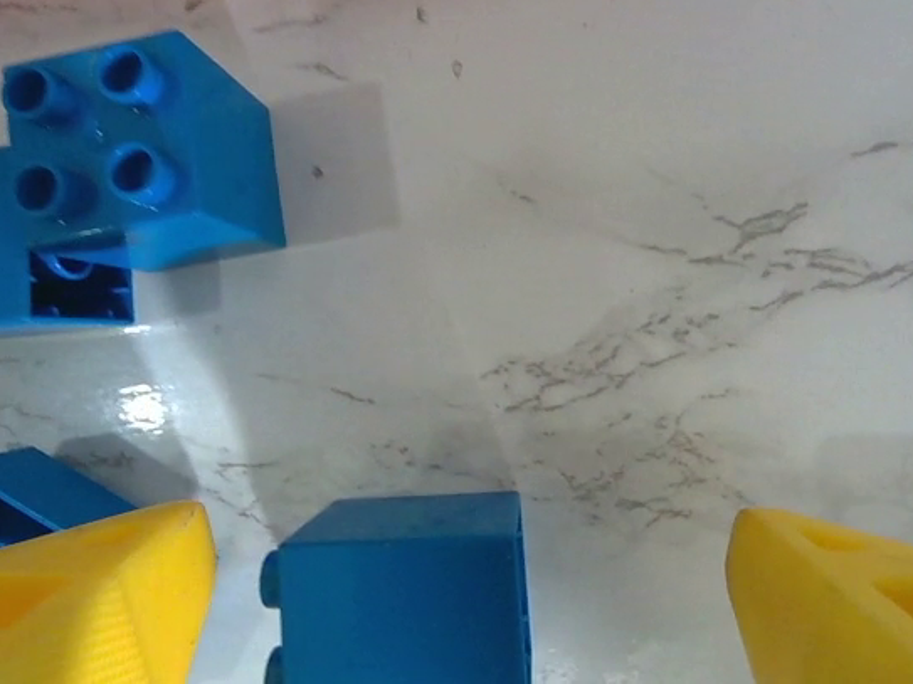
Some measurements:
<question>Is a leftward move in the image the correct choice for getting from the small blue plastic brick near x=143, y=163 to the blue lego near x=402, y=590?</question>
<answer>No.</answer>
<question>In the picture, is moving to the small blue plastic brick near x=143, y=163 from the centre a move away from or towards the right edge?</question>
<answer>Away from.</answer>
